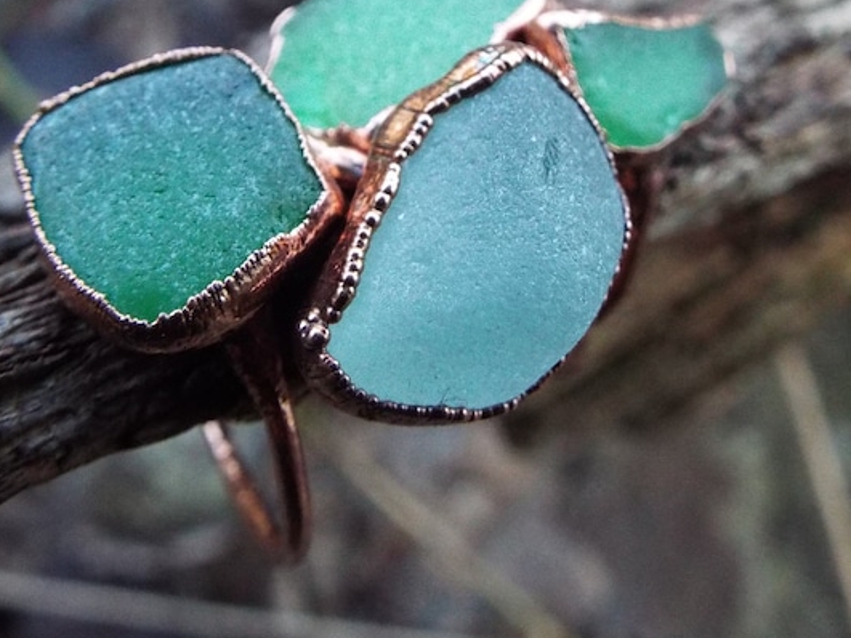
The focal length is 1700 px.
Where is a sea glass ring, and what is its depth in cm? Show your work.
Location: (470, 246)
Endpoints: (377, 419), (560, 76)
Size in the image = √((560 − 377)² + (419 − 76)²) = 389 px
True size ≈ 2.2 cm
Distance from the camera = focal length × true size ÷ size in the image = 1700 × 2.2 ÷ 389 = 9.6 cm
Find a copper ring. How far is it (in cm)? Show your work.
Location: (281, 454)
Endpoints: (250, 335), (284, 563)
Size in the image = √((284 − 250)² + (563 − 335)²) = 231 px
True size ≈ 1.4 cm
Distance from the camera = focal length × true size ÷ size in the image = 1700 × 1.4 ÷ 231 = 10.3 cm
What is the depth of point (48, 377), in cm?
9.9
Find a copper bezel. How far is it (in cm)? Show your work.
Location: (375, 209)
Endpoints: (337, 404), (494, 45)
Size in the image = √((494 − 337)² + (404 − 45)²) = 392 px
True size ≈ 2.2 cm
Distance from the camera = focal length × true size ÷ size in the image = 1700 × 2.2 ÷ 392 = 9.5 cm
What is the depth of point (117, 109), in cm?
9.8
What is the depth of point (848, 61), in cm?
12.7
